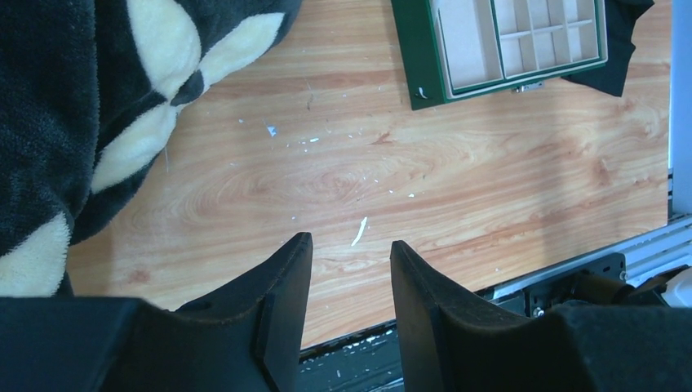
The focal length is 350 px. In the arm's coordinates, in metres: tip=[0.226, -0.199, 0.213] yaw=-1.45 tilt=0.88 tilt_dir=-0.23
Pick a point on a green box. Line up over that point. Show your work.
Green box: pixel (484, 46)
Where the gripper would land: (273, 205)
Error right in the image ≈ 0.201 m
Error up in the image ≈ 0.161 m
Image right, in the arm's axes = (cos(yaw), sin(yaw)) = (cos(-1.45), sin(-1.45)) = (0.121, -0.993)
Image up, in the arm's axes = (-sin(yaw), cos(yaw)) = (0.993, 0.121)
Move = error right × image right + error up × image up = 0.201 × (0.121, -0.993) + 0.161 × (0.993, 0.121) = (0.184, -0.180) m
Goal = tip + move = (0.226, -0.199) + (0.184, -0.180) = (0.410, -0.379) m
Length of the move = √(0.184² + (-0.180)²) = 0.257 m
Lined up before moving (within 0.02 m)? 0.257 ≥ 0.02, so no
